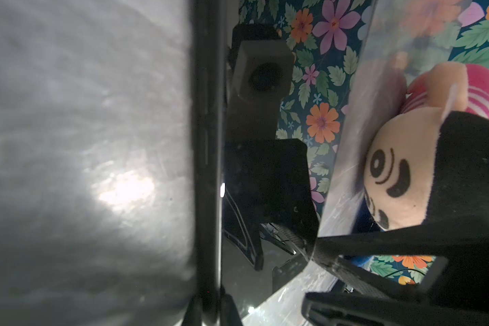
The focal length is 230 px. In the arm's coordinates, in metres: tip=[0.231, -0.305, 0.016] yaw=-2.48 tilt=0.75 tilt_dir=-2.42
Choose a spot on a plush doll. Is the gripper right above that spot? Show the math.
Plush doll: at (449, 165)
Where the gripper would land: (199, 298)
Gap right in the picture ≈ 0.171 m
Gap up in the picture ≈ 0.031 m
Picture right, in the arm's axes = (cos(yaw), sin(yaw)) = (cos(-2.48), sin(-2.48)) = (-0.789, -0.614)
Picture up, in the arm's axes = (-sin(yaw), cos(yaw)) = (0.614, -0.789)
Move = gap right × picture right + gap up × picture up = 0.171 × (-0.789, -0.614) + 0.031 × (0.614, -0.789) = (-0.116, -0.129) m
Goal = tip + move = (0.231, -0.305) + (-0.116, -0.129) = (0.115, -0.434) m
Length of the move = √((-0.116)² + (-0.129)²) = 0.173 m
Lined up (within 0.02 m)? 0.173 ≥ 0.02, so no
